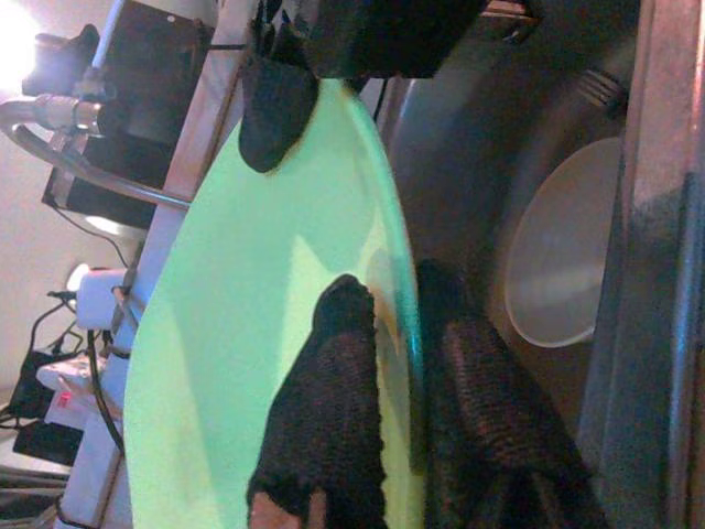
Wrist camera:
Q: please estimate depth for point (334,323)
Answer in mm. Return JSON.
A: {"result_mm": 77}
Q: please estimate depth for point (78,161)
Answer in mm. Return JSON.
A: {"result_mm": 426}
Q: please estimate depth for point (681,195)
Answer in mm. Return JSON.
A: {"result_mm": 117}
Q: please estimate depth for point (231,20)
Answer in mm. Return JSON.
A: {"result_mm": 549}
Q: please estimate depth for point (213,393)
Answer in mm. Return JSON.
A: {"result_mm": 178}
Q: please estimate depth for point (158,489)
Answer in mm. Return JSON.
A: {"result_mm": 192}
